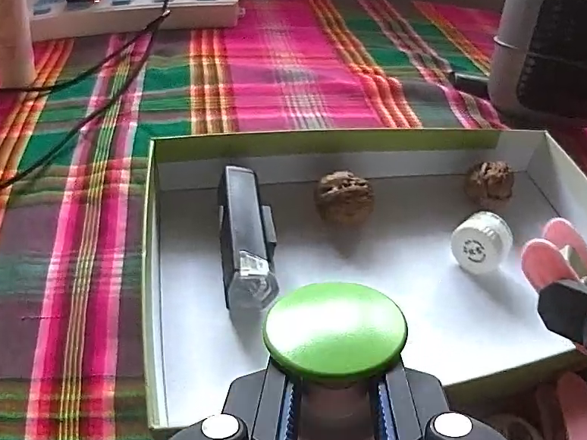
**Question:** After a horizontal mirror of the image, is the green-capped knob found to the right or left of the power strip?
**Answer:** left

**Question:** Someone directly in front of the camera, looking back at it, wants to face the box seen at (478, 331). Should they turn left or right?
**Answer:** left

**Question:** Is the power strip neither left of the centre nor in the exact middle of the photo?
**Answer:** no

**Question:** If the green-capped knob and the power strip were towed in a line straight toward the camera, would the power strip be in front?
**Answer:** no

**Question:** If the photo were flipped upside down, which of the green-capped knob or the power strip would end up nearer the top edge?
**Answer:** the green-capped knob

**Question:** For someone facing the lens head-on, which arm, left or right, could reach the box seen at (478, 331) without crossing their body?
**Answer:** left

